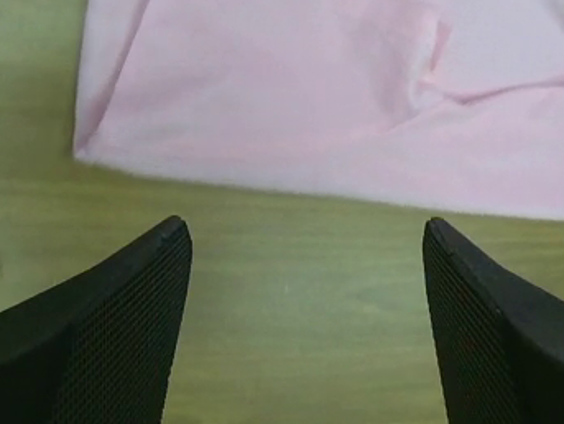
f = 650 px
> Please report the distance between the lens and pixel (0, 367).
The depth is 70mm.
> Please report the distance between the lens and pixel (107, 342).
The depth is 98mm.
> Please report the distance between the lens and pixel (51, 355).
The depth is 80mm.
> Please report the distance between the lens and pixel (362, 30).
The depth is 333mm.
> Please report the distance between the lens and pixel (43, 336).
The depth is 84mm.
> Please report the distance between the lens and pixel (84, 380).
The depth is 90mm.
